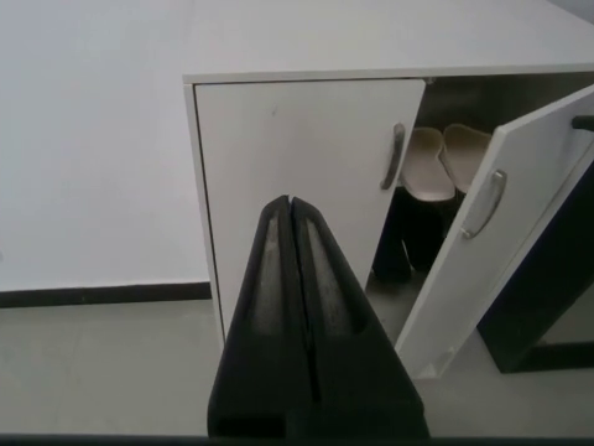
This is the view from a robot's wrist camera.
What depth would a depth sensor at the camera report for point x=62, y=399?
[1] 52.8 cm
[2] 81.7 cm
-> 2
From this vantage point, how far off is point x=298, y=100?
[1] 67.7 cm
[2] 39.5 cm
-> 2
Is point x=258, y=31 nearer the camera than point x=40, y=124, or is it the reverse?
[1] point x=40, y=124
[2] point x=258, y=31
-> 2
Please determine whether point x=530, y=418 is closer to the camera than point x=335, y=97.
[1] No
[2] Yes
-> 1
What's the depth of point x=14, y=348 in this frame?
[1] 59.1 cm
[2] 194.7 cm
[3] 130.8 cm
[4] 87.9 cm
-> 4
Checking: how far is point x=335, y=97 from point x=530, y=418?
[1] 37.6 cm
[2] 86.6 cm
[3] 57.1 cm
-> 2
